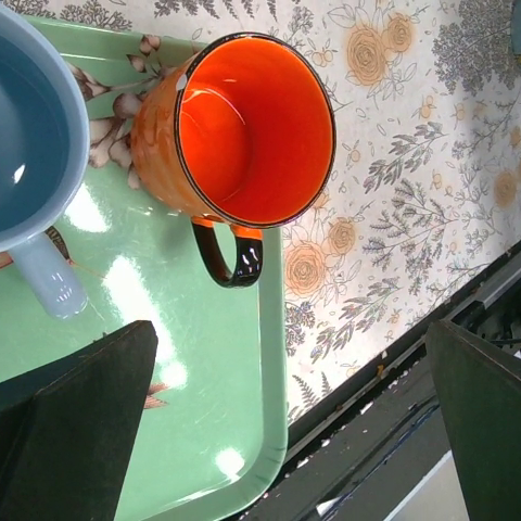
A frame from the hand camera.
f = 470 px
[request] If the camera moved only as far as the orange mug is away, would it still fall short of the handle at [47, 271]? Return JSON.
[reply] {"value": "no"}
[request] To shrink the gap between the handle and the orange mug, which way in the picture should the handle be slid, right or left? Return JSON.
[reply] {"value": "right"}
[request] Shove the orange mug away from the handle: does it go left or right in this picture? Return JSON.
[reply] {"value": "right"}
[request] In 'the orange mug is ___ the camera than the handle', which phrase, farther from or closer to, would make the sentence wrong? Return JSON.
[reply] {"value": "closer to"}
